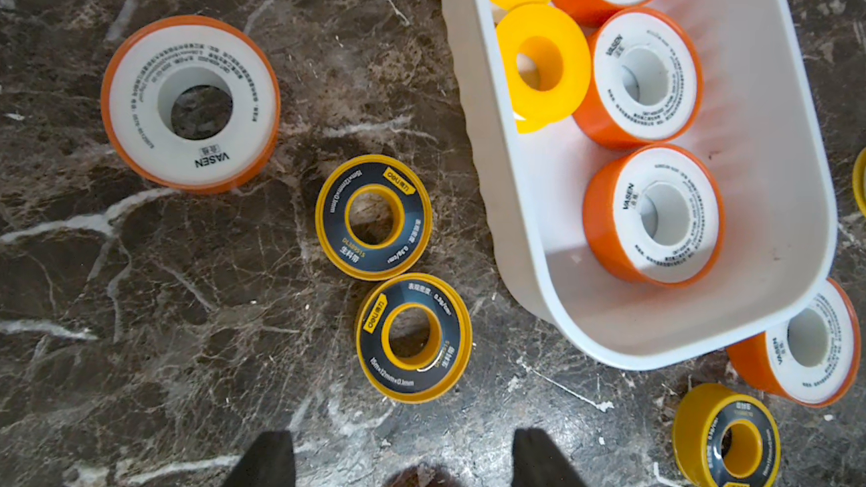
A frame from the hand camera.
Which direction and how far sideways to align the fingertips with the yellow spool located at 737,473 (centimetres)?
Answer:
From here, 18.5 centimetres to the right.
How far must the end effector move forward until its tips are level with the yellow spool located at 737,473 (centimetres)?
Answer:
Approximately 9.2 centimetres.
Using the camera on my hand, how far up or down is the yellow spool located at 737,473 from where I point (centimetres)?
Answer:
Go 15.0 centimetres down.
